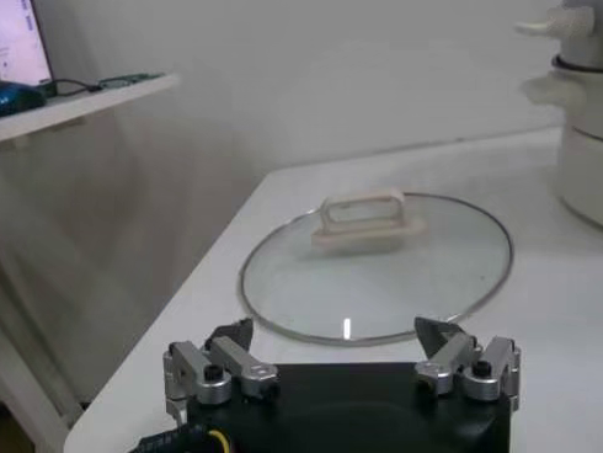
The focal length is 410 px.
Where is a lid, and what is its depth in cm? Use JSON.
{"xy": [378, 265], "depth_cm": 41.0}
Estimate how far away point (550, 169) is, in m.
0.531
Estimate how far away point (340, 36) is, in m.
0.668
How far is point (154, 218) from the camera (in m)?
0.893
